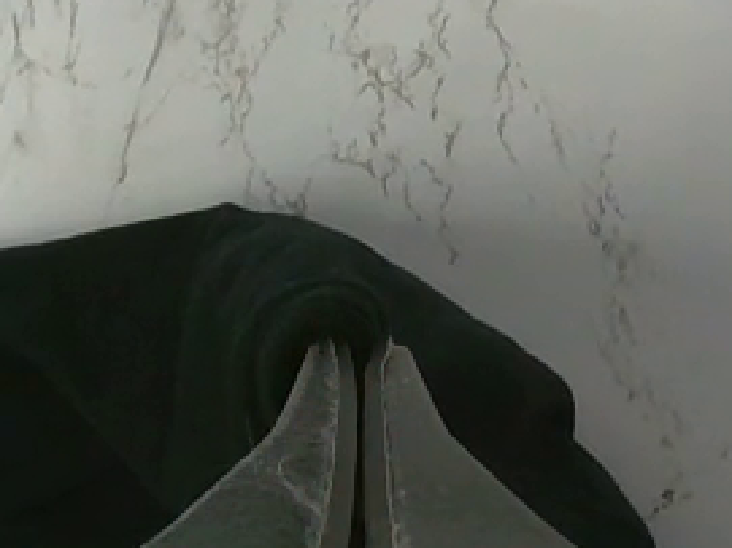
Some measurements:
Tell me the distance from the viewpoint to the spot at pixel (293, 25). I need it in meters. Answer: I'd say 0.331 meters.
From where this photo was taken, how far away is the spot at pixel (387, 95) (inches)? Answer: Its depth is about 12.3 inches.
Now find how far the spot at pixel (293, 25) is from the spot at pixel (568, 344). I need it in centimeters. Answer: Looks like 13.3 centimeters.
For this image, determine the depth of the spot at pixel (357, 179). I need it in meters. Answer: Maybe 0.316 meters.
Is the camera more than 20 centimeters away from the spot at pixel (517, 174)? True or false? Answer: True.
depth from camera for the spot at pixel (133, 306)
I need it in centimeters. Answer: Maybe 33.0 centimeters.
